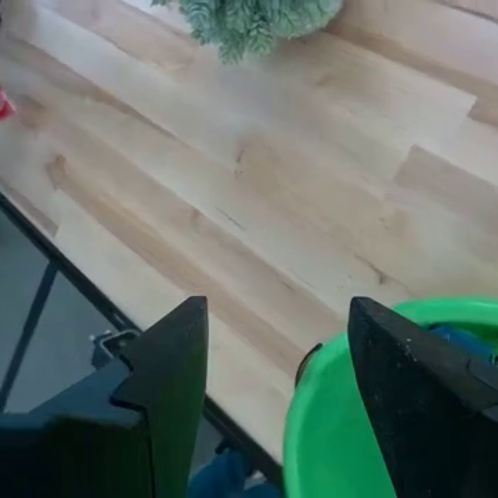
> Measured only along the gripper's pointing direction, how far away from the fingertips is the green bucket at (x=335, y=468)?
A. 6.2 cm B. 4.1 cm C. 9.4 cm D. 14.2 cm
C
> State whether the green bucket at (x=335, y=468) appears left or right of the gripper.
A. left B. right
B
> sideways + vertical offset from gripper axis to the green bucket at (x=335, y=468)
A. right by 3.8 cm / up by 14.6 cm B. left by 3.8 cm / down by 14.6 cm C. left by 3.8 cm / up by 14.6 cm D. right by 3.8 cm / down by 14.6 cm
D
